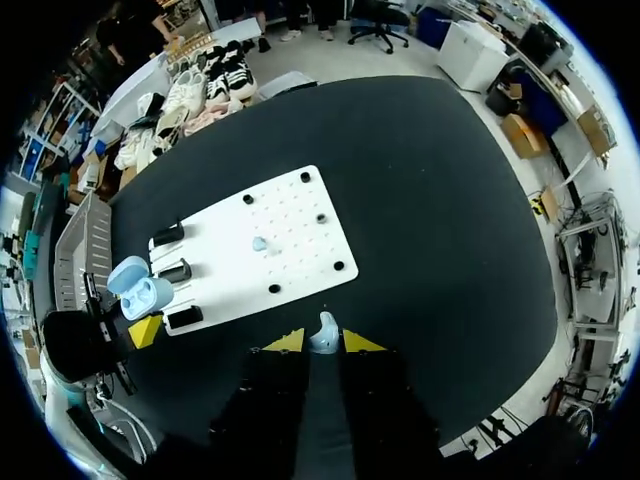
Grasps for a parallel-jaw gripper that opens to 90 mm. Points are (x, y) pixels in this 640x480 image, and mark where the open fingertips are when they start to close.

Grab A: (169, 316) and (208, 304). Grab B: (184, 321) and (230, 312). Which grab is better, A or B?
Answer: A

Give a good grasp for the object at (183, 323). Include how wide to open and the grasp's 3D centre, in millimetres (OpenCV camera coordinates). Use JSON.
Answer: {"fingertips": [[184, 302], [194, 331]], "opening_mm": 42, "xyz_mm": [-187, 91, 238]}

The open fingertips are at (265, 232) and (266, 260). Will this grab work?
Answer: Yes

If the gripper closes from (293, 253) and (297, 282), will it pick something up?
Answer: No

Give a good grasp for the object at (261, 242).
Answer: [[257, 260], [271, 234]]

